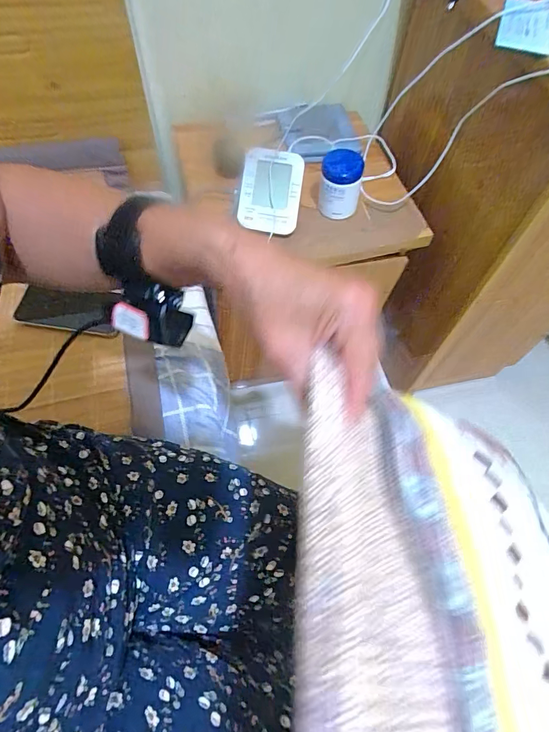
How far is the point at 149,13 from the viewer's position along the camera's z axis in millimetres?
756

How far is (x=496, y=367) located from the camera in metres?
1.04

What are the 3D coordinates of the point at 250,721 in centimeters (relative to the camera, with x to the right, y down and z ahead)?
(-2.0, 30.4, 34.5)

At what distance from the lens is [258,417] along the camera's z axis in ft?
3.57

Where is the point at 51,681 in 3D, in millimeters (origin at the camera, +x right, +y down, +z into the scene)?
(-141, 199, 254)

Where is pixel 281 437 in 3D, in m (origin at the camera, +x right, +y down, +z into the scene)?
(0.020, 0.192, 1.074)

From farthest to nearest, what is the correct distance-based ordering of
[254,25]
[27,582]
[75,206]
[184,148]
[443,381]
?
[443,381]
[184,148]
[254,25]
[75,206]
[27,582]

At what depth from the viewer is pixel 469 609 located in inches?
10.38

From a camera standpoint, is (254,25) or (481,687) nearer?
(481,687)

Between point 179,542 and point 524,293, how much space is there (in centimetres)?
73.8

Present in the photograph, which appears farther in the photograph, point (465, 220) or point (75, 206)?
point (465, 220)

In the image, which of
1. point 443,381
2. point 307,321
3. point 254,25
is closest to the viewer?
point 307,321

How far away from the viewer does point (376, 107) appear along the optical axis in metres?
1.12

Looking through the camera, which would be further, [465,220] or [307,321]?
[465,220]

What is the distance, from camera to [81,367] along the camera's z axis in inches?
23.17

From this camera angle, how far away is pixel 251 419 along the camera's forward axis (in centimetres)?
108.9

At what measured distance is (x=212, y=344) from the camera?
62.5 centimetres

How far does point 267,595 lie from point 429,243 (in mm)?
610

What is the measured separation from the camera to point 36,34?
1.828 feet

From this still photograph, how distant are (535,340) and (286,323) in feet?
3.13

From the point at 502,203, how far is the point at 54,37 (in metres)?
0.69

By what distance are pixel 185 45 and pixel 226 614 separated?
953 mm

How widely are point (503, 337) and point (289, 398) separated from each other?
52.6 centimetres
